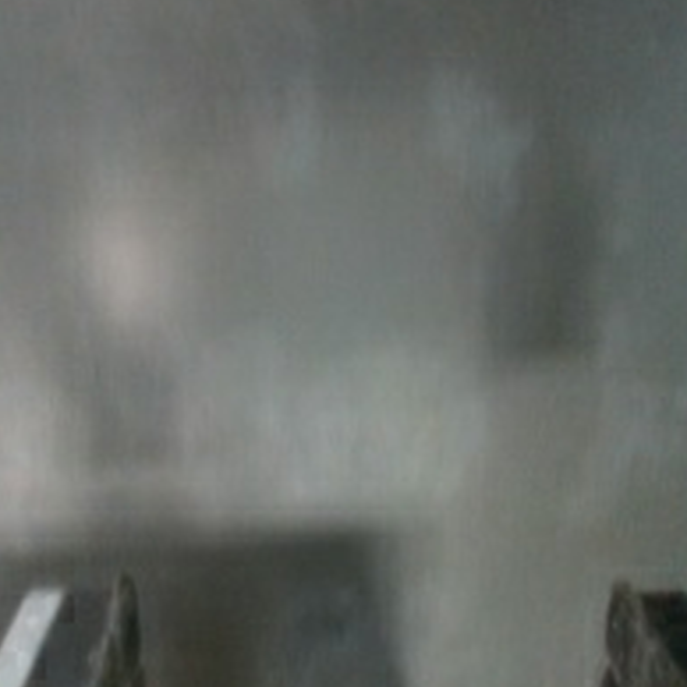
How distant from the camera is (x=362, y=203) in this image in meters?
0.090

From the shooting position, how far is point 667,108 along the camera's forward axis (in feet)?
0.305

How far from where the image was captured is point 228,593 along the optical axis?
105 millimetres

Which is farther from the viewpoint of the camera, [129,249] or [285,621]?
[285,621]

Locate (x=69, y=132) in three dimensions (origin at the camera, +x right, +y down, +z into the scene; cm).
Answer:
(-4.0, -1.7, 8.2)

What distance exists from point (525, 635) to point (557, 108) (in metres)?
0.062

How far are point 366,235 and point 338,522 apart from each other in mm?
32

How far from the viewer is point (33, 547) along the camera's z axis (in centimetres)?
9.8

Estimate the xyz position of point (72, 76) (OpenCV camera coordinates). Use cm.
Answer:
(-3.9, -2.2, 8.0)

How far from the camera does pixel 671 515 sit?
0.115 metres

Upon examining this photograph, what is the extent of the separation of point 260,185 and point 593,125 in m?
0.054

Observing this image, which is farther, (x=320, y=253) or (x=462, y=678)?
(x=462, y=678)

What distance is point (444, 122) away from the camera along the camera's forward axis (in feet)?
0.291

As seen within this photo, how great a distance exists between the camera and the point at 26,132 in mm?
81

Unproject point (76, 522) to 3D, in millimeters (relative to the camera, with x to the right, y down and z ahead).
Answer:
(-47, 18, 97)

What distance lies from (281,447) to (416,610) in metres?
0.035

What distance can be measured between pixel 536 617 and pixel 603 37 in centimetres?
6.5

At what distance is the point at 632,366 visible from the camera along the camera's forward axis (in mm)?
104

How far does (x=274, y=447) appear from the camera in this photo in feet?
0.325

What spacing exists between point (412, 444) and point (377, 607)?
0.070 feet

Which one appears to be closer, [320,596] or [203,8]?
[203,8]
